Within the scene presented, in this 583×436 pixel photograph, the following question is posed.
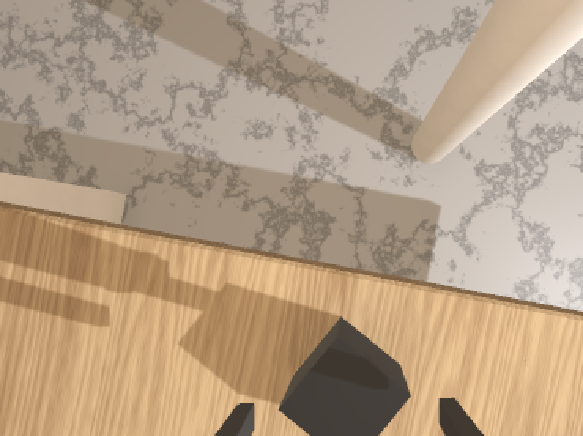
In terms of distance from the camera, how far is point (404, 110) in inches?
37.27

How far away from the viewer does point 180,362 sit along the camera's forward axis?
0.199 metres

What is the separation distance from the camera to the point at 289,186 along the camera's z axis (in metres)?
0.989

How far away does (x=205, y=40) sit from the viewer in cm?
104.0

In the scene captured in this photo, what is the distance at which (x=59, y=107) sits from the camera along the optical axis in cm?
109.6

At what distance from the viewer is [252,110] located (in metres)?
1.012

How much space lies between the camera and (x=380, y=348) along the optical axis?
0.596ft

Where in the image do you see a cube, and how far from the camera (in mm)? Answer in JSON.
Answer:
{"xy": [345, 392], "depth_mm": 149}

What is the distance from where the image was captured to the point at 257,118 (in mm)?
1009
